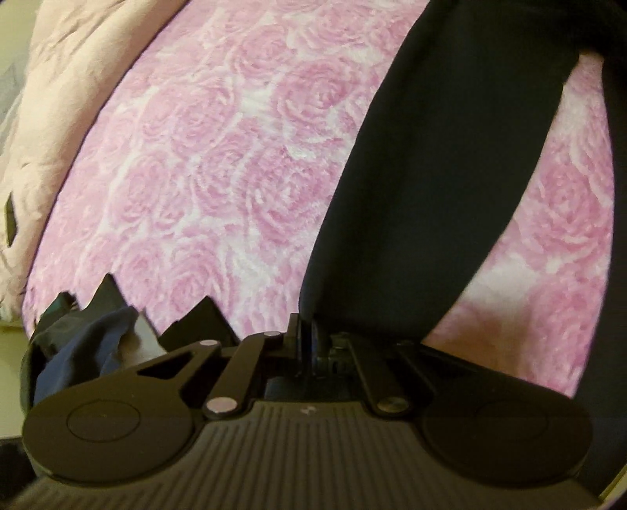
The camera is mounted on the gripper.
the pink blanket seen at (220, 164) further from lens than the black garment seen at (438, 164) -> Yes.
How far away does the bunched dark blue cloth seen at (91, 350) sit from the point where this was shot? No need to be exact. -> Approximately 252 mm.
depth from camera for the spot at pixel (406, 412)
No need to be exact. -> Approximately 61 mm.
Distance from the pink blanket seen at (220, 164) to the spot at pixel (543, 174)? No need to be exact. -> Approximately 330 mm.
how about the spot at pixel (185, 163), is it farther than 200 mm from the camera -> Yes.
